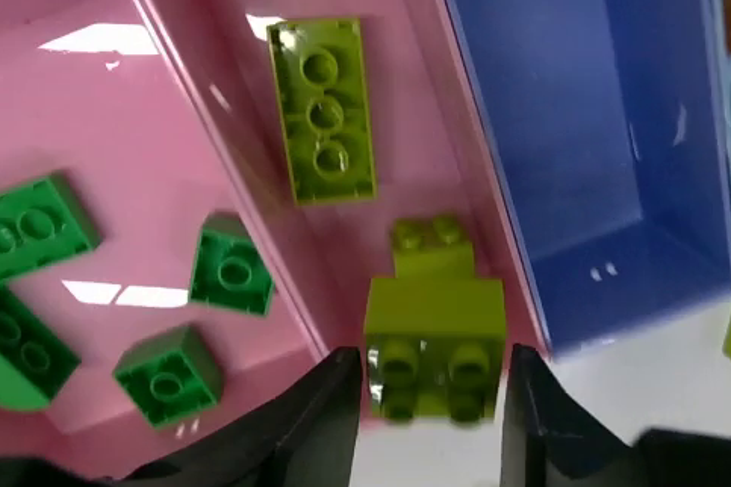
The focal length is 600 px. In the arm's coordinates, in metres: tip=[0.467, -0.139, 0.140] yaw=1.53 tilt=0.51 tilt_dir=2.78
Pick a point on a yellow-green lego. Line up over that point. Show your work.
Yellow-green lego: at (435, 328)
Going straight down, the gripper lands at: (408, 362)
Offset right in the image ≈ 0.006 m
Offset up in the image ≈ 0.011 m
Image right, in the arm's axes = (cos(yaw), sin(yaw)) = (cos(1.53), sin(1.53)) = (0.041, 0.999)
Image up, in the arm's axes = (-sin(yaw), cos(yaw)) = (-0.999, 0.041)
Move = offset right × image right + offset up × image up = 0.006 × (0.041, 0.999) + 0.011 × (-0.999, 0.041) = (-0.011, 0.006) m
Goal = tip + move = (0.467, -0.139) + (-0.011, 0.006) = (0.456, -0.133) m
Length of the move = √((-0.011)² + 0.006²) = 0.013 m
Already lined up (within 0.02 m)? 0.013 < 0.02, so yes
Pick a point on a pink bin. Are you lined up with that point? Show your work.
Pink bin: at (108, 62)
Going straight down, the gripper lands at: (408, 362)
Offset right in the image ≈ -0.095 m
Offset up in the image ≈ 0.067 m
Image right, in the arm's axes = (cos(yaw), sin(yaw)) = (cos(1.53), sin(1.53)) = (0.041, 0.999)
Image up, in the arm's axes = (-sin(yaw), cos(yaw)) = (-0.999, 0.041)
Move = offset right × image right + offset up × image up = -0.095 × (0.041, 0.999) + 0.067 × (-0.999, 0.041) = (-0.071, -0.092) m
Goal = tip + move = (0.467, -0.139) + (-0.071, -0.092) = (0.396, -0.231) m
Length of the move = √((-0.071)² + (-0.092)²) = 0.116 m
Lined up (within 0.02 m)? 0.116 ≥ 0.02, so no
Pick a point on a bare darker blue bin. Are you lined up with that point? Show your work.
Bare darker blue bin: at (586, 24)
Going straight down, the gripper lands at: (408, 362)
Offset right in the image ≈ 0.086 m
Offset up in the image ≈ 0.082 m
Image right, in the arm's axes = (cos(yaw), sin(yaw)) = (cos(1.53), sin(1.53)) = (0.041, 0.999)
Image up, in the arm's axes = (-sin(yaw), cos(yaw)) = (-0.999, 0.041)
Move = offset right × image right + offset up × image up = 0.086 × (0.041, 0.999) + 0.082 × (-0.999, 0.041) = (-0.078, 0.089) m
Goal = tip + move = (0.467, -0.139) + (-0.078, 0.089) = (0.389, -0.050) m
Length of the move = √((-0.078)² + 0.089²) = 0.118 m
Lined up (within 0.02 m)? 0.118 ≥ 0.02, so no
